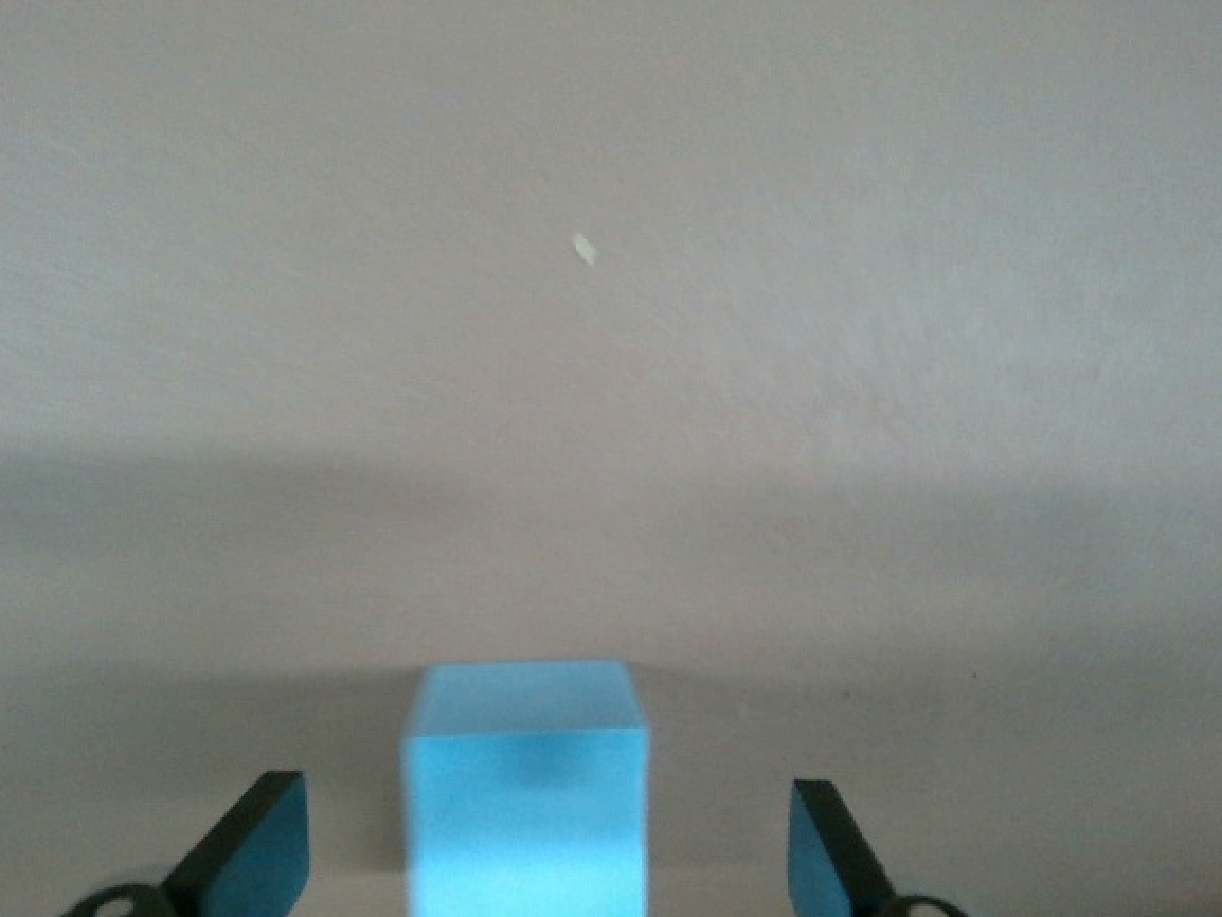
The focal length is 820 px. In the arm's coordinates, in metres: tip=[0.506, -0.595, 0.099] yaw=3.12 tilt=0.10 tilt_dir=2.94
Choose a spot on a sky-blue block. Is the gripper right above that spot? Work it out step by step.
Sky-blue block: pixel (526, 752)
Spot straight below the gripper: (545, 764)
Error right in the image ~ -0.004 m
Error up in the image ~ 0.003 m
Image right, in the arm's axes = (cos(yaw), sin(yaw)) = (cos(3.12), sin(3.12)) = (-1.000, 0.022)
Image up, in the arm's axes = (-sin(yaw), cos(yaw)) = (-0.022, -1.000)
Move = error right * image right + error up * image up = -0.004 * (-1.000, 0.022) + 0.003 * (-0.022, -1.000) = (0.004, -0.003) m
Goal = tip + move = (0.506, -0.595) + (0.004, -0.003) = (0.510, -0.598) m
Distance to move = sqrt(0.004**2 + (-0.003)**2) = 0.005 m
Lined up (within 0.02 m)? 0.005 < 0.02, so yes
